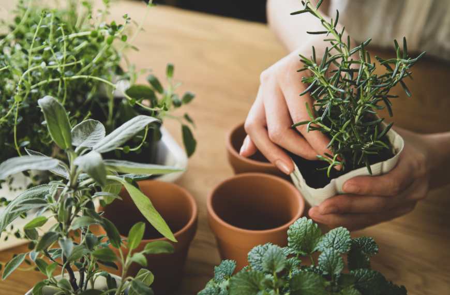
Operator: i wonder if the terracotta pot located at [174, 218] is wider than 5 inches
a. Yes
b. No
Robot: b
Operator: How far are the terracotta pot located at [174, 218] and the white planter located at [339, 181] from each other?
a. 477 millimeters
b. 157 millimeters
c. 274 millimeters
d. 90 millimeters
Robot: b
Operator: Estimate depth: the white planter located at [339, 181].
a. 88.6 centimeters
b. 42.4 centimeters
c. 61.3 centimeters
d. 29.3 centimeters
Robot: b
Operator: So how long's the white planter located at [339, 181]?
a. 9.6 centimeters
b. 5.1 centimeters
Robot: a
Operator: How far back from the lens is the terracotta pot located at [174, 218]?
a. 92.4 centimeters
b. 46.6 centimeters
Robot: b
